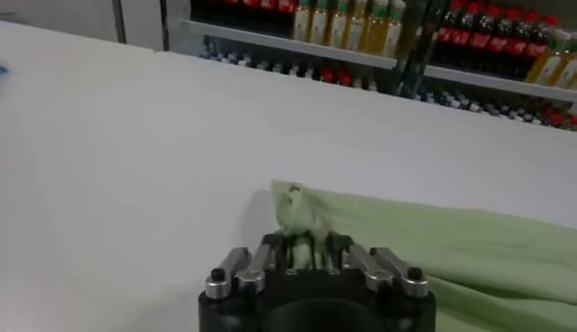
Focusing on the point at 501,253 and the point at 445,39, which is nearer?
the point at 501,253

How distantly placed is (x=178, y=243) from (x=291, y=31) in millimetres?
1147

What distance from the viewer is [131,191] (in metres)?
0.267

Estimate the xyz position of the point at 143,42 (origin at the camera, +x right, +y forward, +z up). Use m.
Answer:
(-0.907, 1.848, 0.799)

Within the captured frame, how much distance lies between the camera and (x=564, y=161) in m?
0.452

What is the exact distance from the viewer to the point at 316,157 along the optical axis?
357 mm

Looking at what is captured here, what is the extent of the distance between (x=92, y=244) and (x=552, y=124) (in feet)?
5.580

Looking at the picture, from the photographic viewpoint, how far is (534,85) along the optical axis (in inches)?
46.45

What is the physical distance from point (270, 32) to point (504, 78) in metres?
0.944

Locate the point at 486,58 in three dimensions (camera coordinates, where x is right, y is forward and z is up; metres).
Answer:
(0.781, 1.163, 0.444)

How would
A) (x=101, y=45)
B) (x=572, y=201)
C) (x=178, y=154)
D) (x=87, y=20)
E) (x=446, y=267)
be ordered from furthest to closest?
(x=87, y=20) → (x=101, y=45) → (x=572, y=201) → (x=178, y=154) → (x=446, y=267)

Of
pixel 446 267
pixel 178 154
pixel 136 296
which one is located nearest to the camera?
pixel 136 296

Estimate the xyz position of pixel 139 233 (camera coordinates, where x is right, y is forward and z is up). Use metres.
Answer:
(-0.117, 0.232, -0.049)

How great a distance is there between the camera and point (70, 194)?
0.832ft

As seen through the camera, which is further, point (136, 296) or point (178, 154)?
point (178, 154)

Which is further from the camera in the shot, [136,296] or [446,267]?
[446,267]

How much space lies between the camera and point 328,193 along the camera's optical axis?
297 millimetres

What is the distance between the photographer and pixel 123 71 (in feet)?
1.571

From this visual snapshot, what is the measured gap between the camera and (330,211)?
0.286m

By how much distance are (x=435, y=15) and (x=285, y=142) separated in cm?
94.8

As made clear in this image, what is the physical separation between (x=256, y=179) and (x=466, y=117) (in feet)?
1.428

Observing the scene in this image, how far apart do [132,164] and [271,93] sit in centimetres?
26.6

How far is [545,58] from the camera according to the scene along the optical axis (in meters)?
1.133
